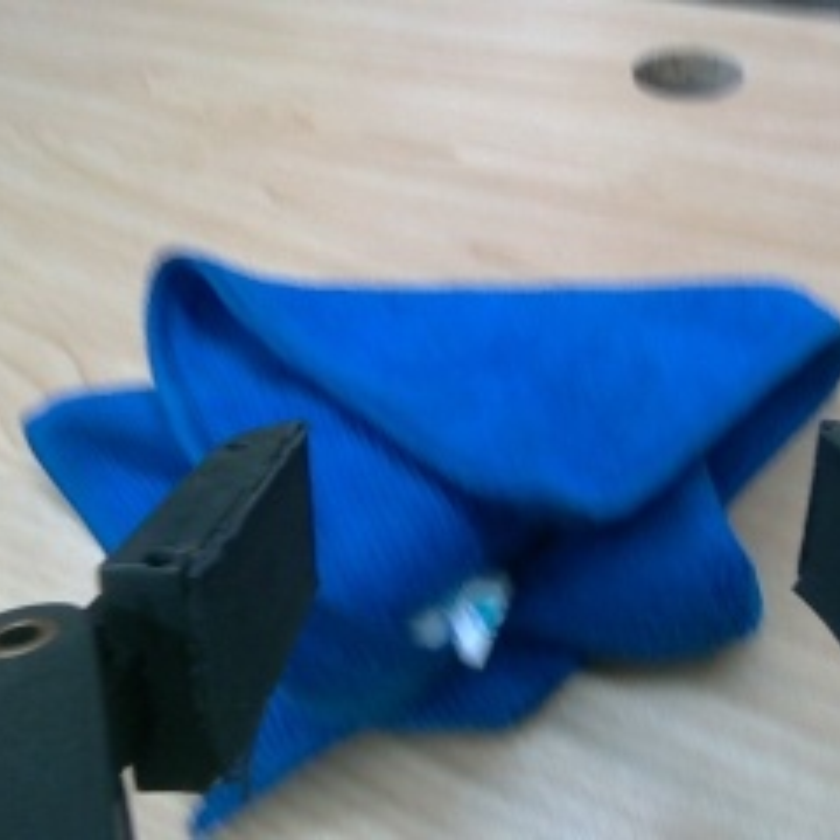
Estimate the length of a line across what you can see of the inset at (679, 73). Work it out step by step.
Physical size ≈ 5.0 cm
Opposite edges: (631, 73), (743, 73)
Apparent size = 743 − 631 = 112 px
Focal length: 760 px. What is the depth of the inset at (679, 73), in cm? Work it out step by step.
Distance from the camera = focal length × physical size ÷ apparent size = 760 × 5.0 ÷ 112 = 33.9 cm
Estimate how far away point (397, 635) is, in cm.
12.9
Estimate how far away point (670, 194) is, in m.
0.28
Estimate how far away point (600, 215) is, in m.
0.27
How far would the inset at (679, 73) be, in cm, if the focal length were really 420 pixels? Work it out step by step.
Distance from the camera = focal length × physical size ÷ apparent size = 420 × 5.0 ÷ 112 = 18.8 cm
